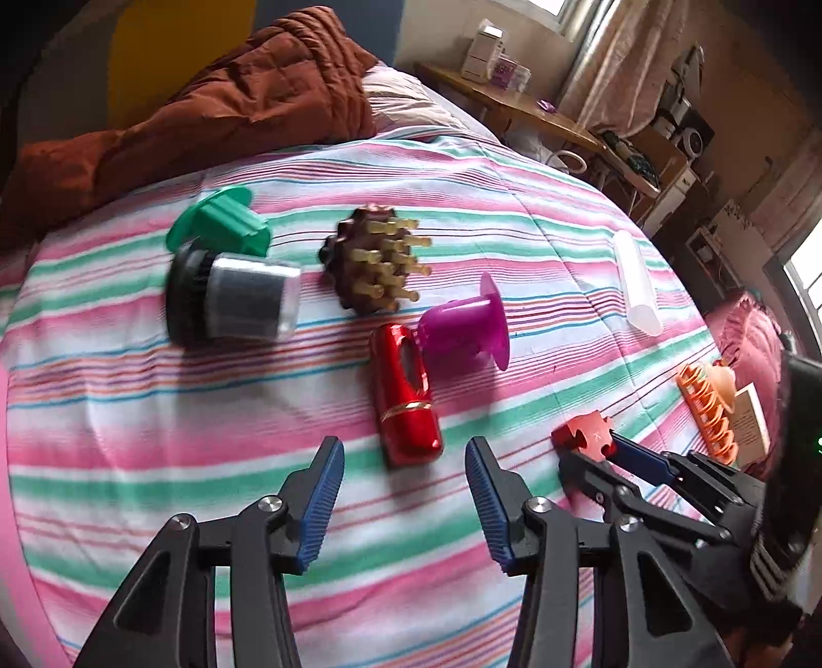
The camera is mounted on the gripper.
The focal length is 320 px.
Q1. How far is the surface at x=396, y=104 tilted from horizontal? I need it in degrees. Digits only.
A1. 14

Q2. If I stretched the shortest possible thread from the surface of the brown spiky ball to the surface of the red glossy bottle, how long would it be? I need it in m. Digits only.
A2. 0.013

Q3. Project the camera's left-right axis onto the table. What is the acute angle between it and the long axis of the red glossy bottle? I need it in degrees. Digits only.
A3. 80

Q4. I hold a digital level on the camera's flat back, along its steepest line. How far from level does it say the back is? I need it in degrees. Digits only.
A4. 37

